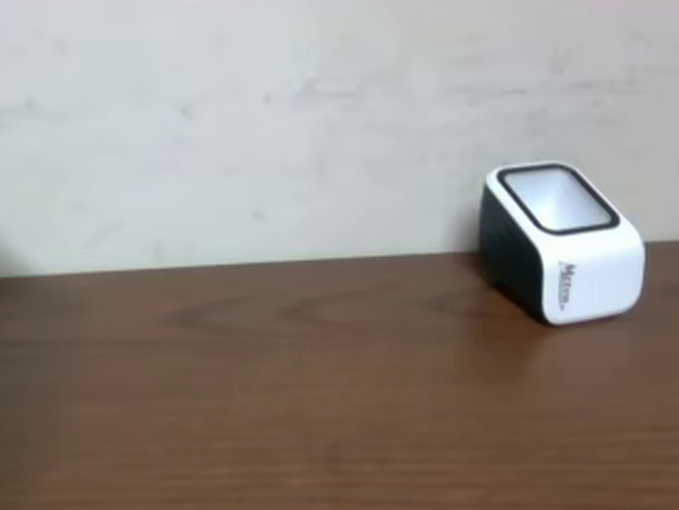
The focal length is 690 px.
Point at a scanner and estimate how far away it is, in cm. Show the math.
Pixel: (563, 242)
Edges: (476, 244), (644, 244)
Size in pixels = 644 − 476 = 168 px
True size ≈ 12.7 cm
Depth = focal length × true size / size in pixels = 690 × 12.7 / 168 = 52.2 cm
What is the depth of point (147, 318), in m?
0.53
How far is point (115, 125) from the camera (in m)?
0.55
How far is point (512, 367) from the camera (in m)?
0.46
